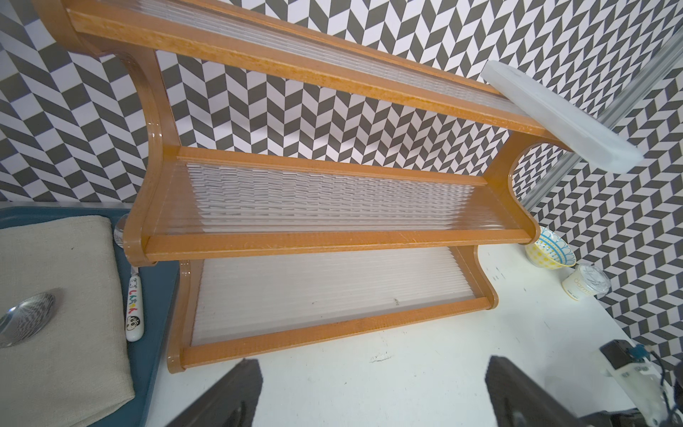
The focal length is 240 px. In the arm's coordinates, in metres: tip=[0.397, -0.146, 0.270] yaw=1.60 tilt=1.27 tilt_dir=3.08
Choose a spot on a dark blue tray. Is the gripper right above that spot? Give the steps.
Dark blue tray: pixel (155, 332)
Going straight down, the gripper lands: below the image
Error right in the image: about -0.188 m
Error up in the image: about 0.090 m
Image right, in the arm's axes = (cos(yaw), sin(yaw)) = (cos(1.60), sin(1.60)) = (-0.029, 1.000)
Image up, in the arm's axes = (-sin(yaw), cos(yaw)) = (-1.000, -0.029)
Move = error right * image right + error up * image up = -0.188 * (-0.029, 1.000) + 0.090 * (-1.000, -0.029) = (-0.085, -0.191) m
New position = tip + move = (0.397, -0.146) + (-0.085, -0.191) = (0.312, -0.337) m
Length of the move = sqrt((-0.085)^2 + (-0.191)^2) = 0.209 m
Lined up (within 0.02 m)? 0.209 >= 0.02, so no
